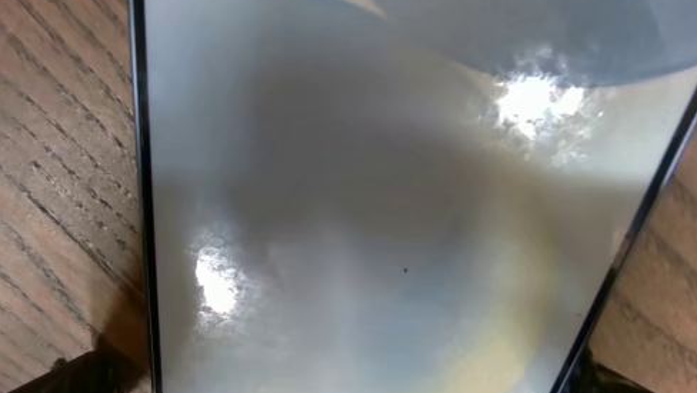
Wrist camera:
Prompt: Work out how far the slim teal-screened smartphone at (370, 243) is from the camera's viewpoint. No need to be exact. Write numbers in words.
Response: eighty-two millimetres

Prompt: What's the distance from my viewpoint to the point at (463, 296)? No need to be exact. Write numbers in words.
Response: eighty-six millimetres

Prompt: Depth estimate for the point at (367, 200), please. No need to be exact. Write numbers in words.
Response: seventy-eight millimetres

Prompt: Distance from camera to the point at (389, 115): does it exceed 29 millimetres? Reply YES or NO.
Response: YES

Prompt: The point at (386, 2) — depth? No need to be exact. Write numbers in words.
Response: sixty-six millimetres

